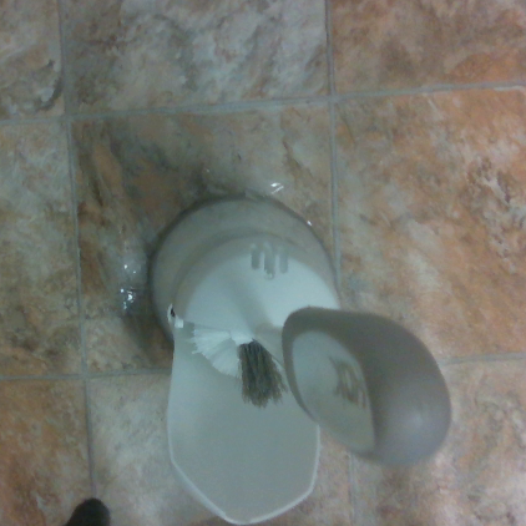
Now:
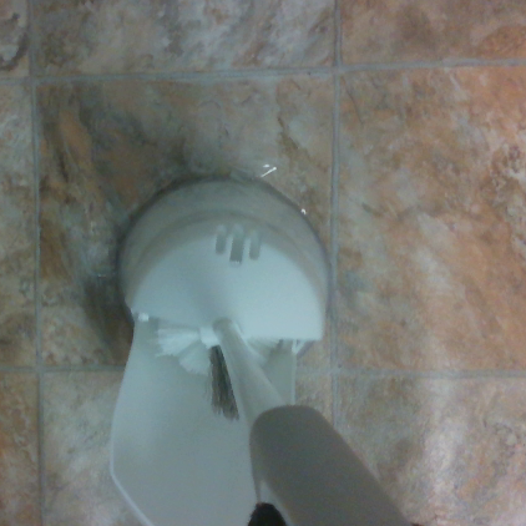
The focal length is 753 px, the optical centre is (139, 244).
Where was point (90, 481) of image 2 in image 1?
[133, 469]
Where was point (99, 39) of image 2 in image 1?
[124, 81]
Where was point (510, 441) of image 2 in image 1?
[498, 417]
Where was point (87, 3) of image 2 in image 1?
[113, 48]
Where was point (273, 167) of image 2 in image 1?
[281, 185]
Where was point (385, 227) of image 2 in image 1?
[381, 233]
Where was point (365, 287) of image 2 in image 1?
[366, 287]
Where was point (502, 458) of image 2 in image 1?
[492, 431]
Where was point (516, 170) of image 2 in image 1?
[489, 178]
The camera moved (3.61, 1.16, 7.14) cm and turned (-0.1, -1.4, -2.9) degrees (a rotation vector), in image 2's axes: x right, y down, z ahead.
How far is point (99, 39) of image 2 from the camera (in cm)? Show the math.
Match in image 1: (124, 81)
Lens distortion: small
Without the rotation = (124, 81) rotated by (0.1, 1.4, 2.9) degrees = (151, 80)
Parallax in x = 151 - 99 = 52 px
Pixels from centre = 151 - 139 = 12 px
Depth = (focal length × move right - pixels from centre × move ahead) / parallax = (753 × 3.61 - 12 × 7.14) / 52 = (2718.33 - 85.68) / 52 = 2632.65 / 52 = 50.6 cm
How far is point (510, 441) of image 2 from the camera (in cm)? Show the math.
Match in image 1: (498, 417)
Lens distortion: small
Without the rotation = (498, 417) rotated by (0.1, 1.4, 2.9) degrees = (511, 436)
Parallax in y = 436 - 441 = -5 px, too small to triangulate
Depth ≈ 49.7 cm
